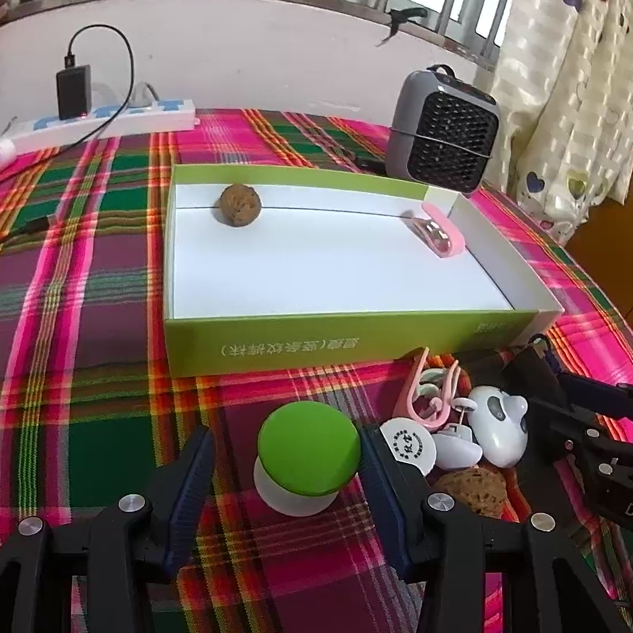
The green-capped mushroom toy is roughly 3 cm across.
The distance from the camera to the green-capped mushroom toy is 10 cm.
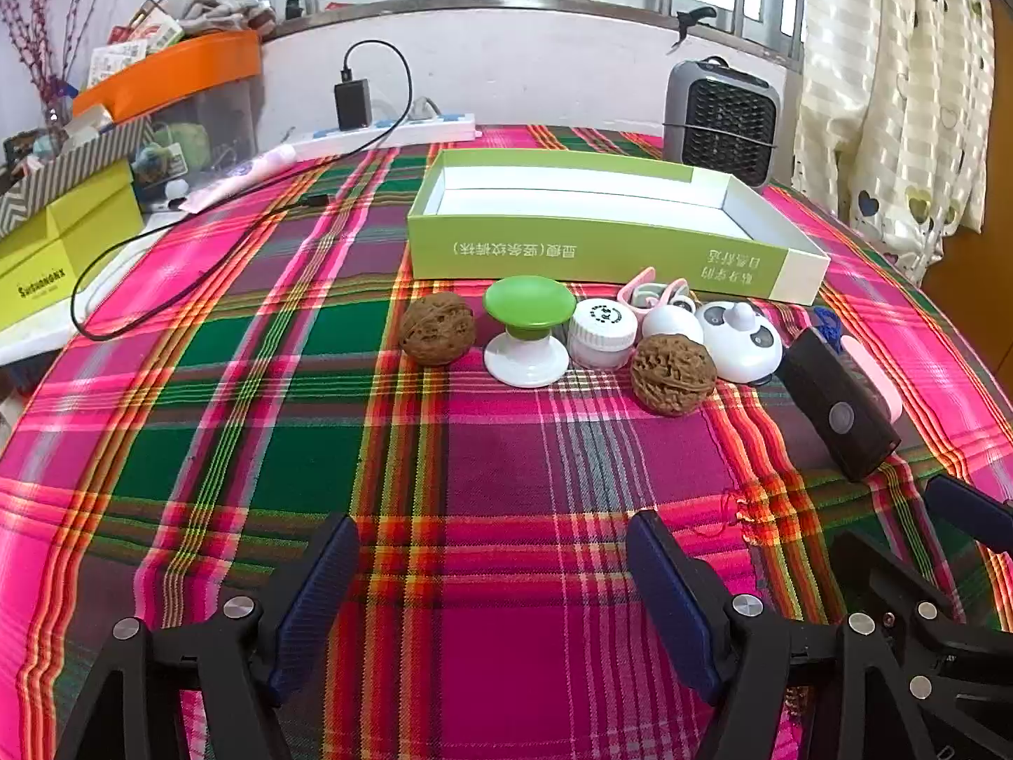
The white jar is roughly 3 cm across.
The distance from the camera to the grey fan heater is 29 cm.
